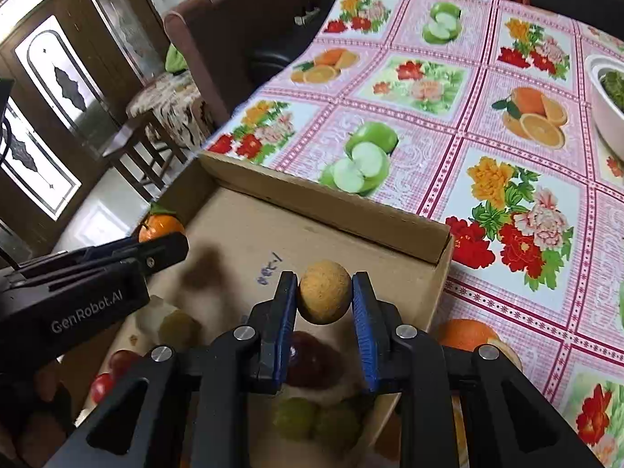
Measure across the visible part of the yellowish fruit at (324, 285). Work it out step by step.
Physical span ≈ 2.7 cm
Edge pixels: (323, 324), (326, 260)
Apparent span = √((326 - 323)² + (324 - 260)²) = 64 px
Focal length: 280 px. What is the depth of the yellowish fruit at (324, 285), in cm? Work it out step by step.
Distance from the camera = focal length × physical span / apparent span = 280 × 2.7 / 64 = 11.8 cm
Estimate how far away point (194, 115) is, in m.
1.348
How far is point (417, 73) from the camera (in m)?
0.260
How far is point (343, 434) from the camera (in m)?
0.096
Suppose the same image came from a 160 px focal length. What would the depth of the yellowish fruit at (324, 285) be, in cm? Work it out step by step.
Distance from the camera = focal length × physical span / apparent span = 160 × 2.7 / 64 = 6.8 cm
